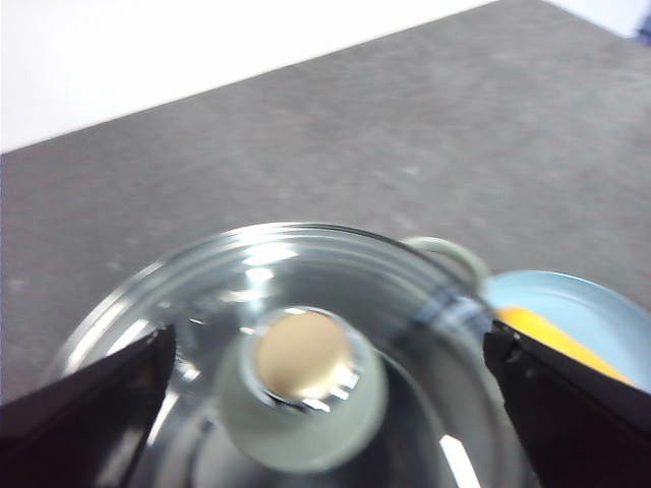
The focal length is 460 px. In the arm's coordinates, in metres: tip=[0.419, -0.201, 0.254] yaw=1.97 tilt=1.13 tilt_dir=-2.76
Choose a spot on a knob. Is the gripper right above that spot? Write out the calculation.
Knob: at (303, 355)
Where the gripper would land: (329, 426)
Offset right in the picture ≈ -0.010 m
Offset up in the picture ≈ 0.020 m
Picture right, in the arm's axes = (cos(yaw), sin(yaw)) = (cos(1.97), sin(1.97)) = (-0.389, 0.921)
Picture up, in the arm's axes = (-sin(yaw), cos(yaw)) = (-0.921, -0.389)
Move = offset right × picture right + offset up × picture up = -0.010 × (-0.389, 0.921) + 0.020 × (-0.921, -0.389) = (-0.015, -0.017) m
Goal = tip + move = (0.419, -0.201) + (-0.015, -0.017) = (0.404, -0.218) m
Distance to move = √((-0.015)² + (-0.017)²) = 0.023 m
Lined up (within 0.02 m)? 0.023 ≥ 0.02, so no
